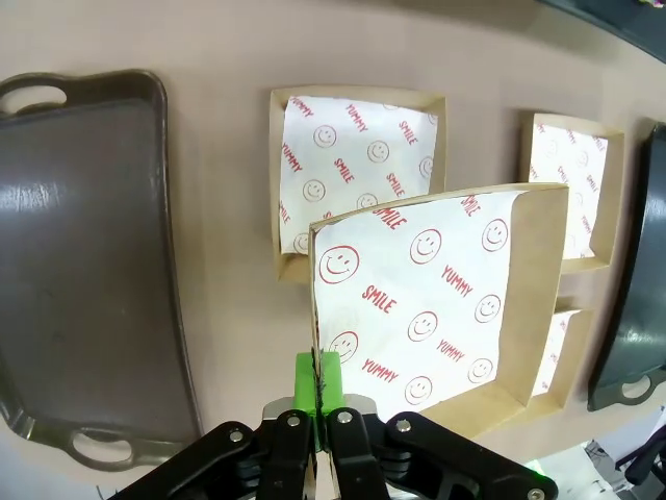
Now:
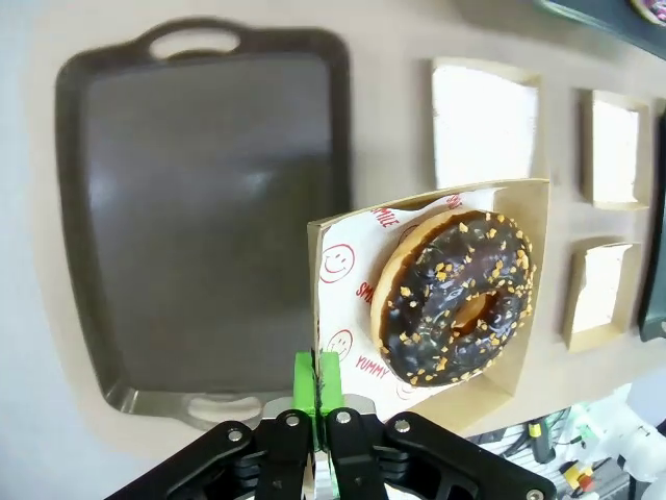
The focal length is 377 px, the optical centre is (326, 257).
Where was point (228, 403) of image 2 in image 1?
[106, 443]
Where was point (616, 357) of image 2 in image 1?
[558, 423]
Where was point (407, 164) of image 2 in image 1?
[251, 223]
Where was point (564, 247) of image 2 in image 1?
hidden
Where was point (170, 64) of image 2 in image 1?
[19, 119]
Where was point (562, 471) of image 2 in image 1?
out of view
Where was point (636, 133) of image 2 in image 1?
[601, 168]
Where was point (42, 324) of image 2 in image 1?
out of view
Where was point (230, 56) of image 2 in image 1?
[64, 109]
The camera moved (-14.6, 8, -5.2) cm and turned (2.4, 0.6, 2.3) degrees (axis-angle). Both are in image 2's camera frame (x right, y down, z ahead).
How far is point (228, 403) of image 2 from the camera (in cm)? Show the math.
Match in image 1: (106, 443)
Lens distortion: too large to triangulate
Depth ≈ 39.7 cm
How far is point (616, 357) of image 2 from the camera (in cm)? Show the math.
Match in image 1: (558, 423)
Lens distortion: too large to triangulate
Depth ≈ 49.2 cm
